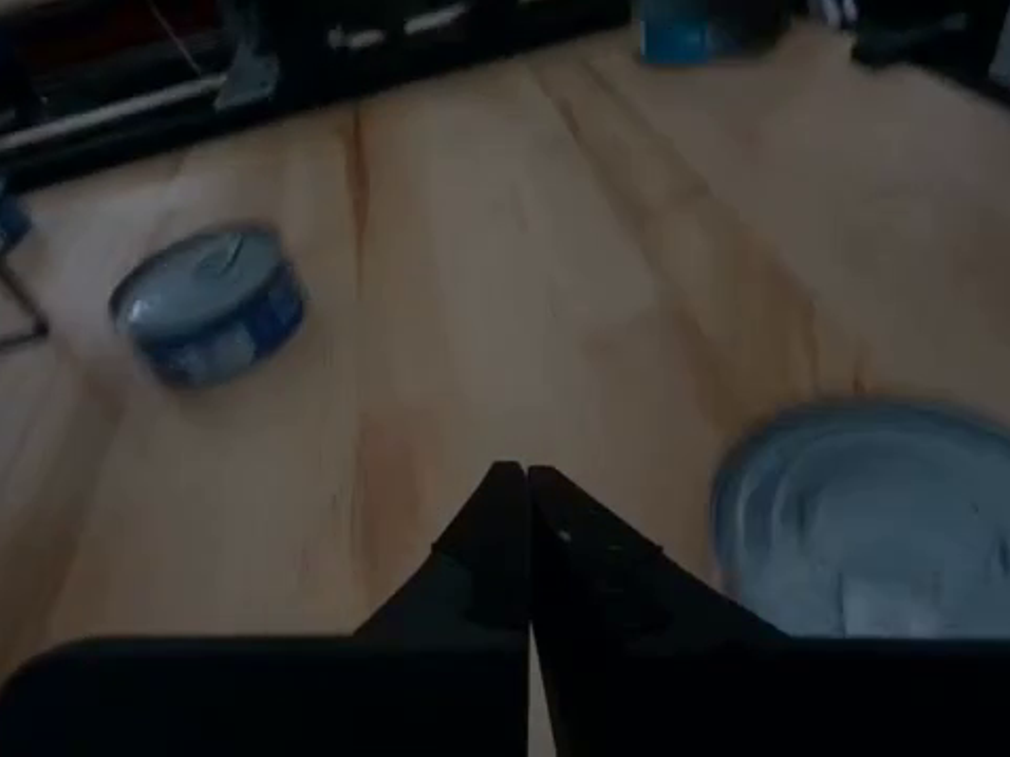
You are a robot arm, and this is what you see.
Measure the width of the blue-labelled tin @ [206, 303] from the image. 75 mm
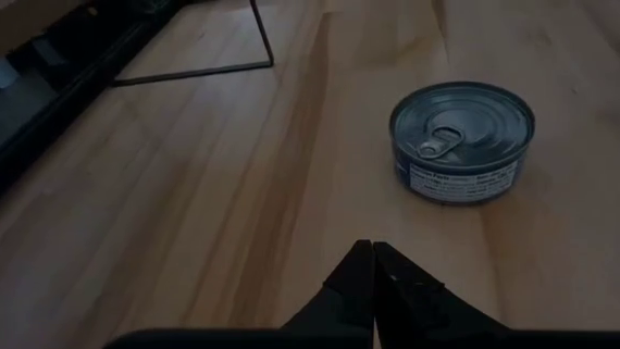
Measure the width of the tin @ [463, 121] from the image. 75 mm
